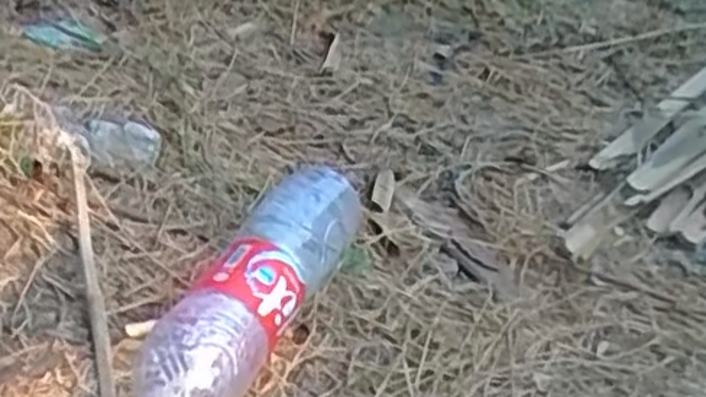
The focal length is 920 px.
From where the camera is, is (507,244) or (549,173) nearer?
(507,244)

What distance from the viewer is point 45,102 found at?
0.948 m

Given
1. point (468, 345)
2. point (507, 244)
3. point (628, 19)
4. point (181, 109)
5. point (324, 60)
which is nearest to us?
point (468, 345)

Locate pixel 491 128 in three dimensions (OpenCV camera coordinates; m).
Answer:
(0.162, -0.082, 1.093)

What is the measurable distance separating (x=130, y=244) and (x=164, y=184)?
104 millimetres

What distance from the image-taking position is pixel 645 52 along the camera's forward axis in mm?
1282

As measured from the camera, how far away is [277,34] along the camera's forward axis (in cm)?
126.5

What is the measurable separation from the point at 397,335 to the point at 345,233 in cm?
9.8

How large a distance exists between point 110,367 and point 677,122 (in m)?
0.725

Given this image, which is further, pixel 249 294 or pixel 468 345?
pixel 468 345

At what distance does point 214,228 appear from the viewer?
882 mm

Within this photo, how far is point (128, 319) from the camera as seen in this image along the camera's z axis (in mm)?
767

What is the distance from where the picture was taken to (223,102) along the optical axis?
1092mm

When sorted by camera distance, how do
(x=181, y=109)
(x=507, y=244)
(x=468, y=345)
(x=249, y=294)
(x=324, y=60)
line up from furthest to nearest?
(x=324, y=60)
(x=181, y=109)
(x=507, y=244)
(x=468, y=345)
(x=249, y=294)

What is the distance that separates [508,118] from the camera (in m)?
1.117

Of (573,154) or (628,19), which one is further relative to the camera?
(628,19)

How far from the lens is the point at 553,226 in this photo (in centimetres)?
94.0

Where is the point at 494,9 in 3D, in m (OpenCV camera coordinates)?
(0.199, -0.267, 1.318)

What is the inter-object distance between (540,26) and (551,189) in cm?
38.7

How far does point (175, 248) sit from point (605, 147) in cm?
50.4

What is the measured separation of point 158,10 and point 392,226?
1.726ft

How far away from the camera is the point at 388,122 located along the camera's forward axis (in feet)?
3.605

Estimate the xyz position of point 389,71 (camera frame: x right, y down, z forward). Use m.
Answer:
(0.046, -0.160, 1.173)
